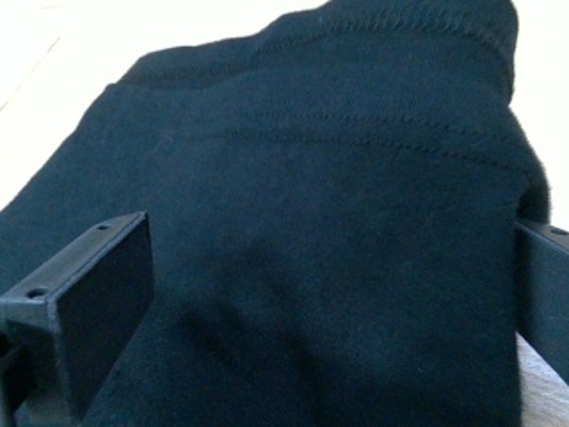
how much further back is point x=9, y=193 compared to point x=176, y=283
I need it in centimetres.
14.2 centimetres
How far away does point x=568, y=312 sit from the point where this was shot, in centimetres?
7.3 centimetres
closer to camera: point x=80, y=54 or point x=352, y=70?
point x=352, y=70
Find the depth of point x=379, y=148. I need it in centimetres.
8.3 centimetres
how far between point x=18, y=91 and point x=9, y=193
I need it in centimetres.
11.5 centimetres
